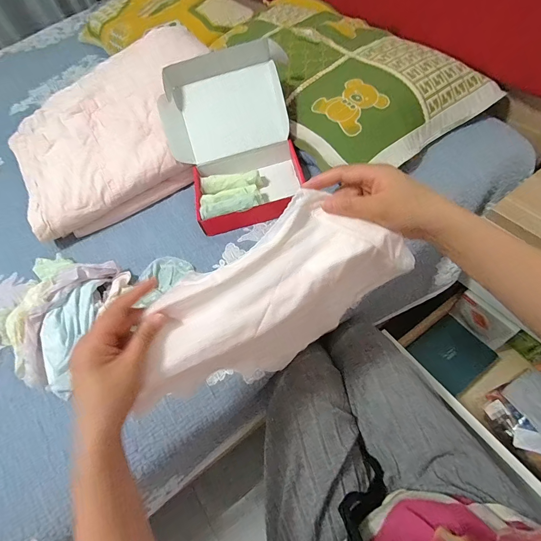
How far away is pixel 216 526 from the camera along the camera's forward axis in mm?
769

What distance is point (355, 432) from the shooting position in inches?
19.70

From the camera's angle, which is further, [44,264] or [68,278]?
[44,264]

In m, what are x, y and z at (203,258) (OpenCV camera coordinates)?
(-0.121, -0.022, 0.586)

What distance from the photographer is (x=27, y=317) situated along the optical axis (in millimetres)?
472

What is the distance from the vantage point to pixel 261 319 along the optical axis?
1.070ft

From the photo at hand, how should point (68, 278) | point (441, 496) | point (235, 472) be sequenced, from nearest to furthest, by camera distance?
point (441, 496)
point (68, 278)
point (235, 472)

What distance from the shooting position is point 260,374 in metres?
0.492

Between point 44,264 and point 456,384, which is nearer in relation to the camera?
point 44,264

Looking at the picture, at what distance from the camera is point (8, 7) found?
49.32 inches

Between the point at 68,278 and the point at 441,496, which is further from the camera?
the point at 68,278

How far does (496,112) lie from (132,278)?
810 mm

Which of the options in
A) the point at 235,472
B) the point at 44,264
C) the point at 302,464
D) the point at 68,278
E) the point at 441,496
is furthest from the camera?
the point at 235,472

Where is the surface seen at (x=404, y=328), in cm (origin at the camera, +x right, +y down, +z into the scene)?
(33.2, 14.3, 81.0)

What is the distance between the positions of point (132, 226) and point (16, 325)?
0.873 feet

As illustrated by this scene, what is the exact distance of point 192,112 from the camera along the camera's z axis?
634 mm

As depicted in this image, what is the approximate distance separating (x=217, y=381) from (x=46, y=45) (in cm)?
128.7

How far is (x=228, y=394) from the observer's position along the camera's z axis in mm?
483

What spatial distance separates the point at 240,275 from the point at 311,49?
590 millimetres

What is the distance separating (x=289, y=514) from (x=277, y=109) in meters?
0.684

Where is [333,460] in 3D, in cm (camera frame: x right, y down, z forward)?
(8.8, 26.6, 45.6)

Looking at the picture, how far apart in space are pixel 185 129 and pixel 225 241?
0.240 m

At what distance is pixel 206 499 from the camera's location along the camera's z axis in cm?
79.9
